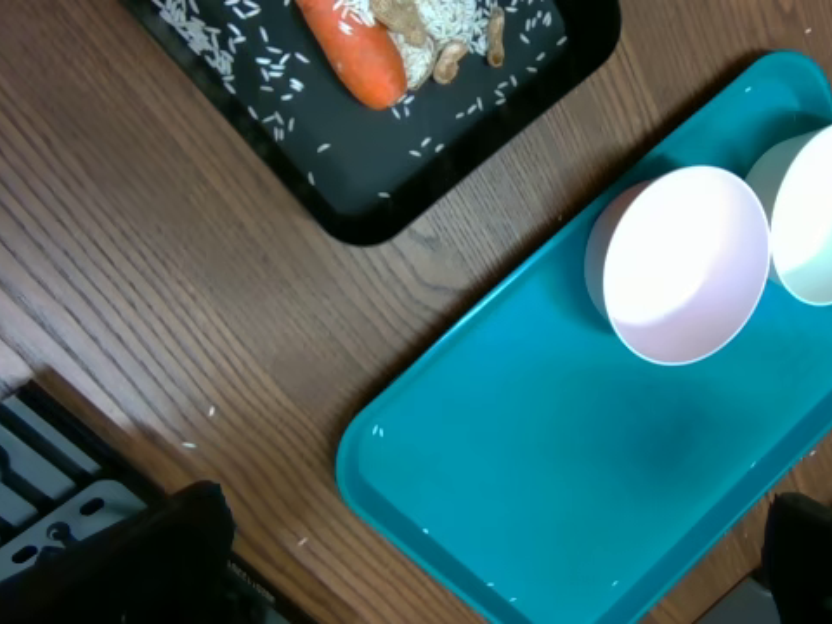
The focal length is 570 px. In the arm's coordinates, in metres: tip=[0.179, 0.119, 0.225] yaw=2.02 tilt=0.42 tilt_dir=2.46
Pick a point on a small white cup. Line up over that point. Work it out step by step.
Small white cup: at (827, 179)
Going straight down, the gripper lands at: (335, 261)
Gap right in the picture ≈ 0.329 m
Gap up in the picture ≈ 0.042 m
Picture right, in the arm's axes = (cos(yaw), sin(yaw)) = (cos(2.02), sin(2.02)) = (-0.434, 0.901)
Picture up, in the arm's axes = (-sin(yaw), cos(yaw)) = (-0.901, -0.434)
Move = gap right * picture right + gap up * picture up = 0.329 * (-0.434, 0.901) + 0.042 * (-0.901, -0.434) = (-0.181, 0.278) m
Target = tip + move = (0.179, 0.119) + (-0.181, 0.278) = (-0.002, 0.397) m
Distance to move = sqrt((-0.181)^2 + 0.278^2) = 0.332 m
Lined up before moving (within 0.02 m)? 0.332 >= 0.02, so no
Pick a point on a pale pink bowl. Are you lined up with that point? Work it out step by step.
Pale pink bowl: at (676, 250)
Going straight down, the gripper lands at: (335, 261)
Gap right in the picture ≈ 0.214 m
Gap up in the picture ≈ -0.003 m
Picture right, in the arm's axes = (cos(yaw), sin(yaw)) = (cos(2.02), sin(2.02)) = (-0.434, 0.901)
Picture up, in the arm's axes = (-sin(yaw), cos(yaw)) = (-0.901, -0.434)
Move = gap right * picture right + gap up * picture up = 0.214 * (-0.434, 0.901) + (-0.003) * (-0.901, -0.434) = (-0.090, 0.194) m
Target = tip + move = (0.179, 0.119) + (-0.090, 0.194) = (0.089, 0.313) m
Distance to move = sqrt((-0.090)^2 + 0.194^2) = 0.214 m
Lined up (within 0.02 m)? 0.214 >= 0.02, so no
